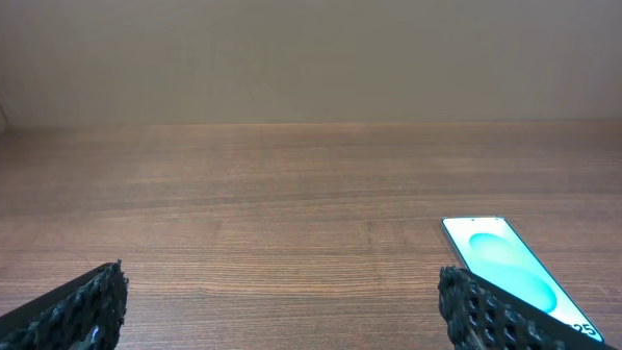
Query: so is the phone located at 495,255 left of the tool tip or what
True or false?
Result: False
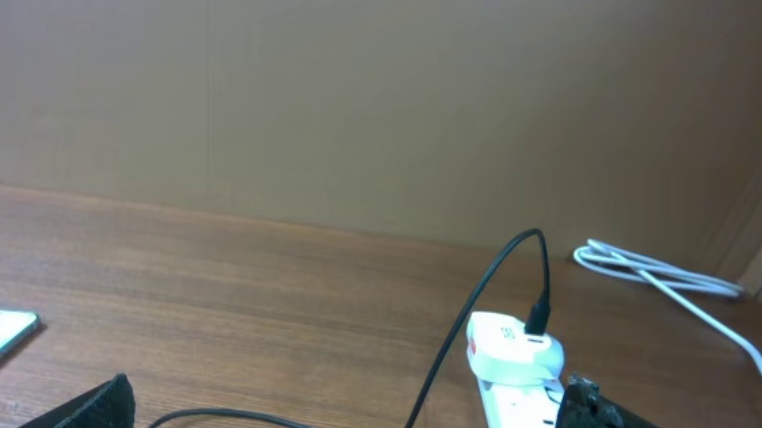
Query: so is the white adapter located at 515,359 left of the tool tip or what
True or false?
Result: False
